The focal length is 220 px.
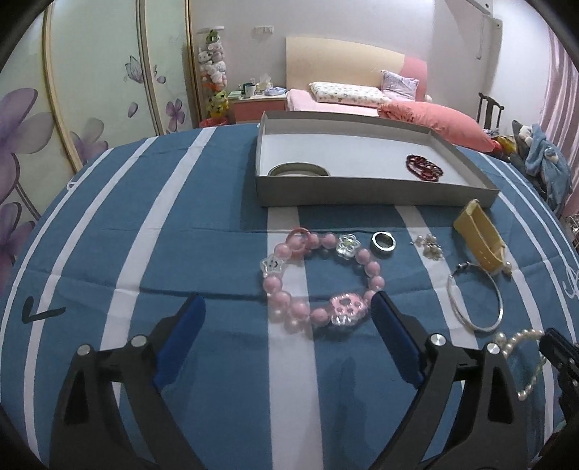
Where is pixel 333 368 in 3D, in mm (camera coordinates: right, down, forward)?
(26, 79, 113)

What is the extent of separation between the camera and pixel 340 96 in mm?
1463

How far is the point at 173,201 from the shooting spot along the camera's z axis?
0.217 metres

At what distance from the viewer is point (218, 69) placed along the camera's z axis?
1.453 meters

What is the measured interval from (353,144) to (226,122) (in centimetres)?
180.1

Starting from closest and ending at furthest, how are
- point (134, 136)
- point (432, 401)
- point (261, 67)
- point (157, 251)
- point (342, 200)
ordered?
point (432, 401), point (157, 251), point (342, 200), point (134, 136), point (261, 67)

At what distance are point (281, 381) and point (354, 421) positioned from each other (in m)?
0.051

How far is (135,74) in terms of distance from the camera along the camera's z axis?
2.592 ft

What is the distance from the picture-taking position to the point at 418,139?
1.127 feet

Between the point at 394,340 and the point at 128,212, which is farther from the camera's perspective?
the point at 128,212

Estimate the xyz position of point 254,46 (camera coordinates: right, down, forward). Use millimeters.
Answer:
(-314, -1723, 1449)

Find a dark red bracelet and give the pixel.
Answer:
[423, 167]

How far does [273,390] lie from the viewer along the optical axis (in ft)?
0.343

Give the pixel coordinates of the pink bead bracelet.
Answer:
[318,278]

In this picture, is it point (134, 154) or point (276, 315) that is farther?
point (134, 154)

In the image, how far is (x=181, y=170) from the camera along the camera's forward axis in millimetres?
259

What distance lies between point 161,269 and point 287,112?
0.299 m

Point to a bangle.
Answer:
[299, 170]

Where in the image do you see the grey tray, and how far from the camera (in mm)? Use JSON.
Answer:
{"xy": [362, 188], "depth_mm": 194}

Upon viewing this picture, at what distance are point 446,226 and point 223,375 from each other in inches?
9.58

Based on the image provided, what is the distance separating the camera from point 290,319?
13.6 cm
